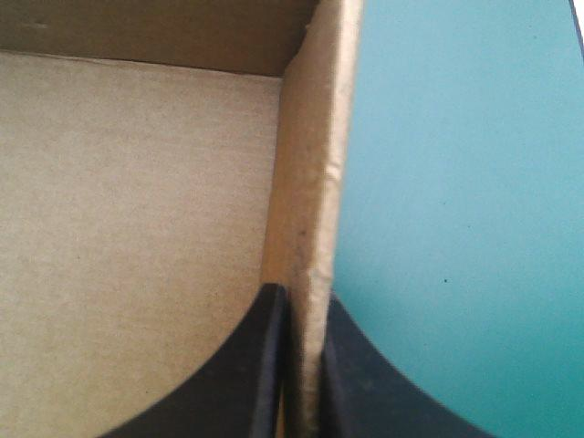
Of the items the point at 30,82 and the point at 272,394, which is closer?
the point at 272,394

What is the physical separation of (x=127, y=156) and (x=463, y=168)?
0.14 metres

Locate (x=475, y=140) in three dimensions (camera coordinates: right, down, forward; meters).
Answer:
(0.082, -0.025, 0.200)

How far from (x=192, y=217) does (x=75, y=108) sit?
0.07 meters

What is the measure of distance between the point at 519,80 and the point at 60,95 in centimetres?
20.0

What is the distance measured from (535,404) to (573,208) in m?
0.09

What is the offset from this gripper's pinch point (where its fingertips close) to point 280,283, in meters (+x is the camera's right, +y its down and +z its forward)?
(-0.004, -0.008, 0.006)

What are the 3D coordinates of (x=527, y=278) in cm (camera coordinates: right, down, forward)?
(10.2, 3.5, 19.5)

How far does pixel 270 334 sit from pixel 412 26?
0.544ft

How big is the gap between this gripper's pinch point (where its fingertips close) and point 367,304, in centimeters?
7.9

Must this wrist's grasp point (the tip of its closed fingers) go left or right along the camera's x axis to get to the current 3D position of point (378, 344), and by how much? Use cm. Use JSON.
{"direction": "right", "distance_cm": 3.6}

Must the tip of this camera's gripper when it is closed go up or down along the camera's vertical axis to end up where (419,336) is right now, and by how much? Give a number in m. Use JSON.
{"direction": "down", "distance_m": 0.027}

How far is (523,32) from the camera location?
20.5 cm

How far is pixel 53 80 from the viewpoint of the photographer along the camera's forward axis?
194 millimetres

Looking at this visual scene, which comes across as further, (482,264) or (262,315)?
(482,264)

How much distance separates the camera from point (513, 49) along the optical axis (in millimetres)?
204

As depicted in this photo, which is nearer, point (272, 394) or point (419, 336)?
point (272, 394)

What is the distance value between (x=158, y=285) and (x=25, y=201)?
66mm

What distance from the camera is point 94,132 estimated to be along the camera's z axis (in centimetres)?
19.2

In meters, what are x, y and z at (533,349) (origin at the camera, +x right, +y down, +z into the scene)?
(0.103, 0.064, 0.193)

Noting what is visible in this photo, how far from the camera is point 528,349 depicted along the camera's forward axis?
0.19m

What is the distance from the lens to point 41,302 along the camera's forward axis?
0.604ft

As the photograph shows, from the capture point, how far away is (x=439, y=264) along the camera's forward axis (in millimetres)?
196

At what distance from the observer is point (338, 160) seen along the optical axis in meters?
0.10

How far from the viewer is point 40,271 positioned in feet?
0.61
